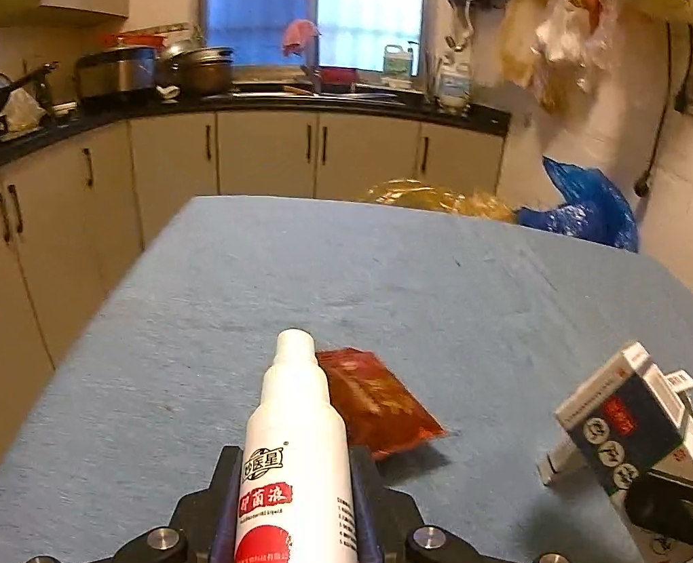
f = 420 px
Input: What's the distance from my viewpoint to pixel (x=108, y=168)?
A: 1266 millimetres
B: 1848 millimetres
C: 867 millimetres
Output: A: 1266 millimetres
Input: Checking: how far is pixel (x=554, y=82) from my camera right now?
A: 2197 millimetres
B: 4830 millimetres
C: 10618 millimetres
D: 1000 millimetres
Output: D: 1000 millimetres
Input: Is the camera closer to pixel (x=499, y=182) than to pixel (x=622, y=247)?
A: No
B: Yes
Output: A: No
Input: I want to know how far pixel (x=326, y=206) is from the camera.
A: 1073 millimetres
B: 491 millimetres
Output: B: 491 millimetres
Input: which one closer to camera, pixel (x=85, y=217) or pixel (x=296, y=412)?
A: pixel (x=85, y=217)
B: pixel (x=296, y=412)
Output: B: pixel (x=296, y=412)
